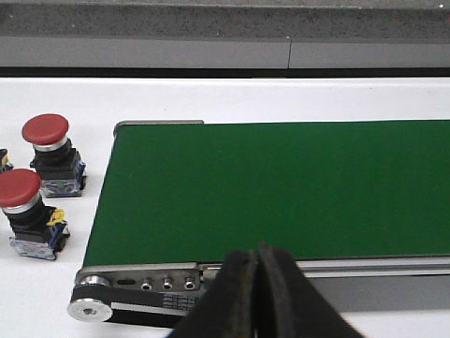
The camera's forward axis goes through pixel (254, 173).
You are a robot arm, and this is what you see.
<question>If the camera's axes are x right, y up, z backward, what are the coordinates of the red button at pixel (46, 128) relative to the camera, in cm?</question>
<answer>-17.7, 3.8, -39.3</answer>
